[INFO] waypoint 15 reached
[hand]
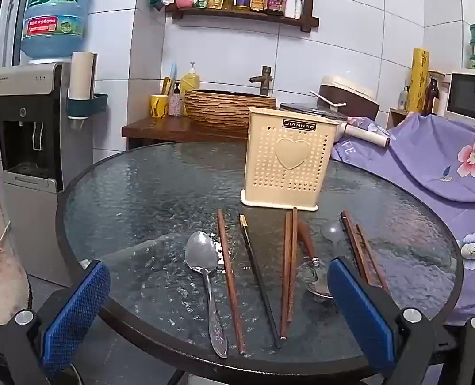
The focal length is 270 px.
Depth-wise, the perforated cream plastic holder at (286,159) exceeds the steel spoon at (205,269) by 13.6cm.
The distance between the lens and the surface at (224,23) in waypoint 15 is 119.0cm.
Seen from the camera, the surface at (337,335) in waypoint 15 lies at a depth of 21.7cm.
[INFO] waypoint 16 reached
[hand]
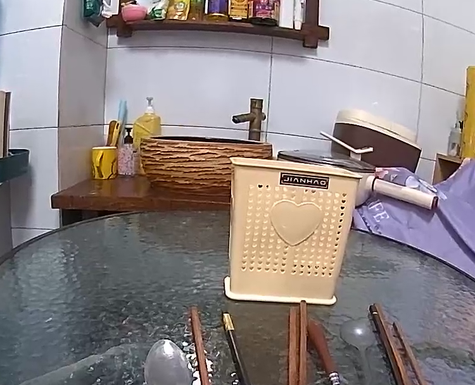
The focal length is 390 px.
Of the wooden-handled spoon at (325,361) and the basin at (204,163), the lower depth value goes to the wooden-handled spoon.
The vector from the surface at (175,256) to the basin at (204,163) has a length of 45.5cm.
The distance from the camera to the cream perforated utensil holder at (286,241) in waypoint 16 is 42.3cm.
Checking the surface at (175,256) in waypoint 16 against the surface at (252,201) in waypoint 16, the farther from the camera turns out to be the surface at (175,256) in waypoint 16.
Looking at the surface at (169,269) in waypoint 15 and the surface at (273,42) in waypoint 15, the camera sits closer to the surface at (169,269) in waypoint 15.
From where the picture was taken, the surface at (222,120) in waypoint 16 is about 139.7cm away.
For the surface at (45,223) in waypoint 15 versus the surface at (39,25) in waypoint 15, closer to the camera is the surface at (39,25) in waypoint 15.
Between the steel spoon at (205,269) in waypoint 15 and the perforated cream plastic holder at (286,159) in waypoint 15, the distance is 22.2cm.
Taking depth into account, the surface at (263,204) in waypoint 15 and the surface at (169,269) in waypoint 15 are 21.8cm apart.
